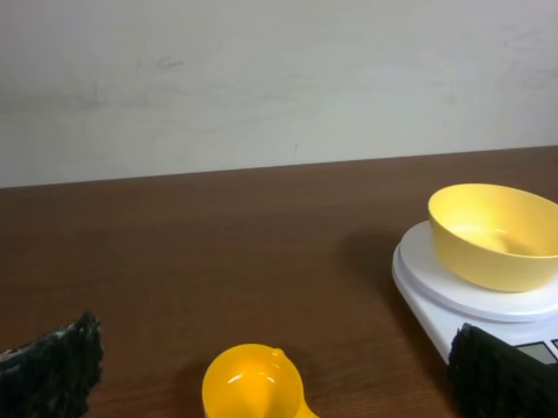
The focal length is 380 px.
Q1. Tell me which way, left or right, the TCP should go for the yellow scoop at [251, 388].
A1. Left.

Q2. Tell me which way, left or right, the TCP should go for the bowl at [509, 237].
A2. Right.

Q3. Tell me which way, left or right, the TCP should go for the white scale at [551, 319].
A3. Right.

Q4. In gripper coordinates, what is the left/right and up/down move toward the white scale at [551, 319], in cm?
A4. 21.6 cm right and 13.8 cm down.

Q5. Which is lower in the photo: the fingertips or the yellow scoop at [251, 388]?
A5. The yellow scoop at [251, 388].

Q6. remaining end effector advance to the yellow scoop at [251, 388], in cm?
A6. Approx. 10.7 cm.

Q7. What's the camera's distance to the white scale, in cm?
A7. Approx. 29.8 cm.

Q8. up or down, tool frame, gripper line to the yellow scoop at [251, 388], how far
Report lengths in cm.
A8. 15.2 cm down.

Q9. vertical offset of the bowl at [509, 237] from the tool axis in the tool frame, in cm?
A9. 11.2 cm down.

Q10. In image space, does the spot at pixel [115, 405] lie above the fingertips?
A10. No.

